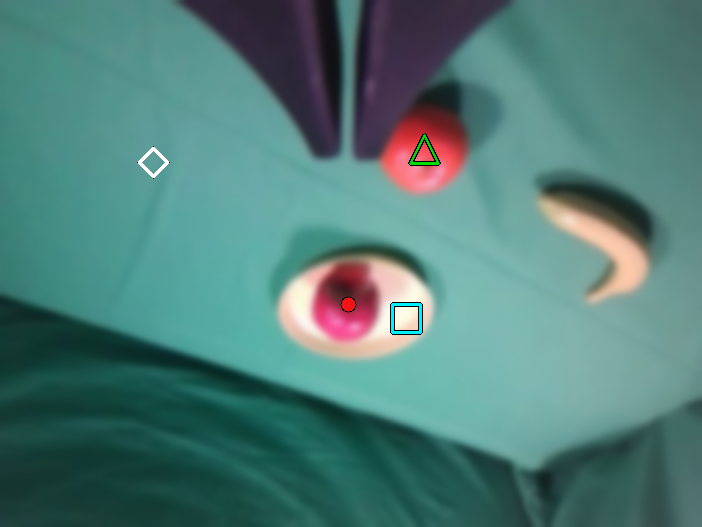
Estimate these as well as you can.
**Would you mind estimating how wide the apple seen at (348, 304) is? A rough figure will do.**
approx. 73 millimeters

